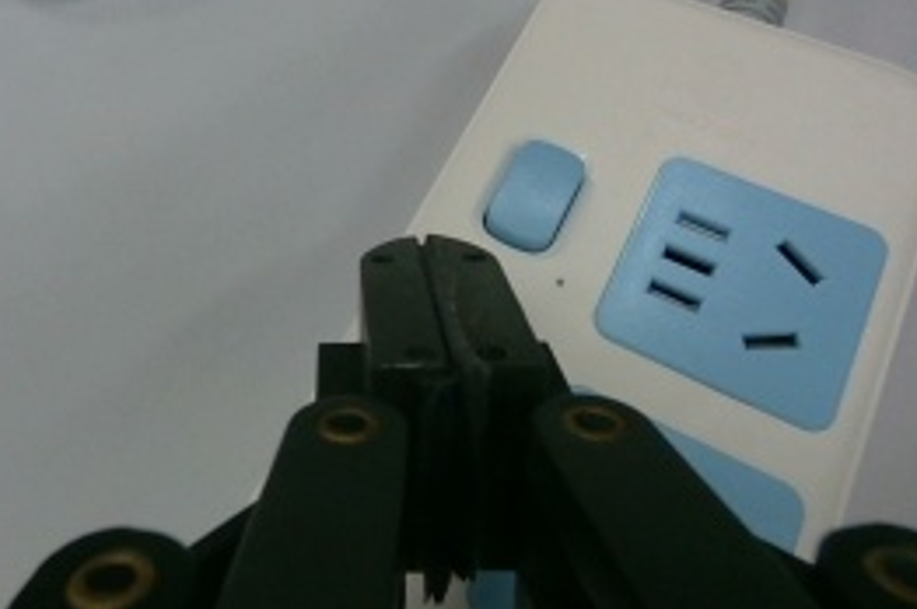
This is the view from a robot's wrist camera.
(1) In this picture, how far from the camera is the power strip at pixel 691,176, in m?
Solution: 0.122 m
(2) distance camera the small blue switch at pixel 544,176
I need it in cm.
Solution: 12.3 cm
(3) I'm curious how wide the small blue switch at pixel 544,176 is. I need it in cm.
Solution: 1.2 cm
